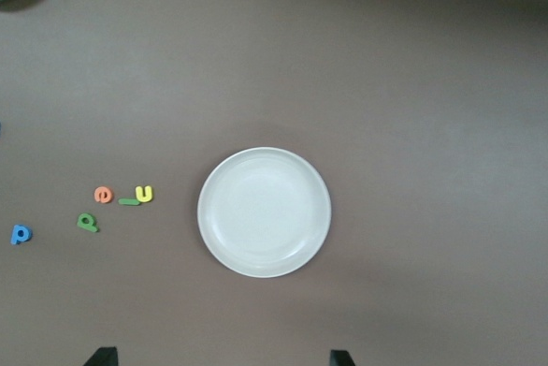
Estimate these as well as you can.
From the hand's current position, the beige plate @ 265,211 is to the right.
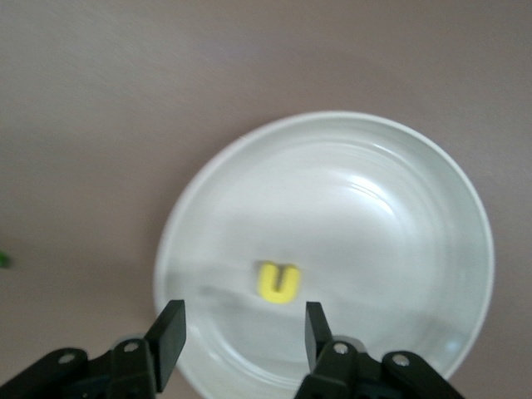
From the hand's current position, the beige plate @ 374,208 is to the right.
